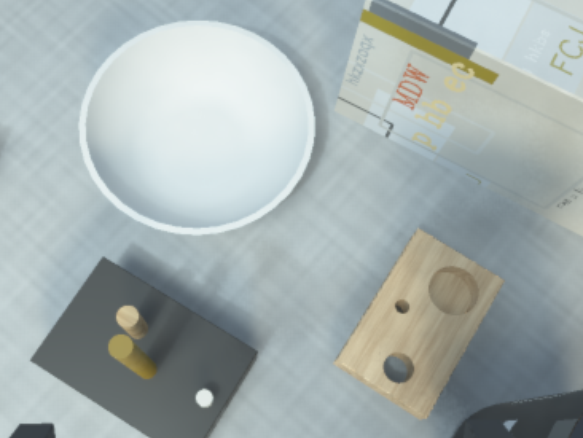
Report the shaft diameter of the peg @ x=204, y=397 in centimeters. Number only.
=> 0.7
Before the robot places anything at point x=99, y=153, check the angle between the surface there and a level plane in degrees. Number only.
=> 62
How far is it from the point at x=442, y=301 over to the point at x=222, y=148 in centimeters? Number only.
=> 13.3
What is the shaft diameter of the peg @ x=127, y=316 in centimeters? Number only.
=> 0.9
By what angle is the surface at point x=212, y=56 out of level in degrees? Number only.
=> 53
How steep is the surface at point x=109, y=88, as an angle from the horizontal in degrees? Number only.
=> 63
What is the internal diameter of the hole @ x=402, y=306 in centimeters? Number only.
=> 0.7
